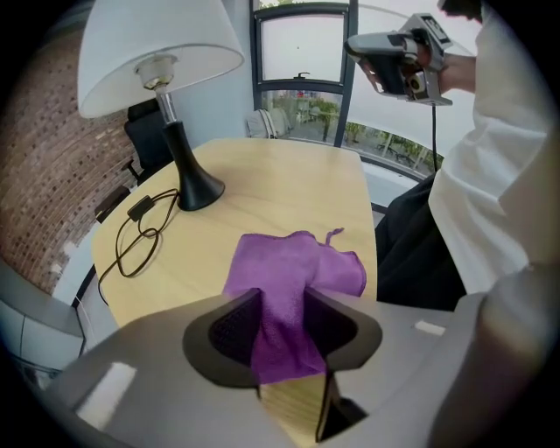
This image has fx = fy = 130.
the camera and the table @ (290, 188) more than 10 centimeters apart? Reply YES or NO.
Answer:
YES
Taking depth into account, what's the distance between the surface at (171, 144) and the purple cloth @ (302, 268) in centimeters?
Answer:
Estimated: 23.9 centimeters.
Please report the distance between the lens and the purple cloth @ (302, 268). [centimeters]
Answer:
Estimated at 11.6 centimeters.
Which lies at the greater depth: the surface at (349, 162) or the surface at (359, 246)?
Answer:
Farther: the surface at (349, 162)
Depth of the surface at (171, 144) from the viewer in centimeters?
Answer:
14.4 centimeters or so.
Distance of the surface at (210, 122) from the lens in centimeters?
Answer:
Close to 118.8 centimeters.
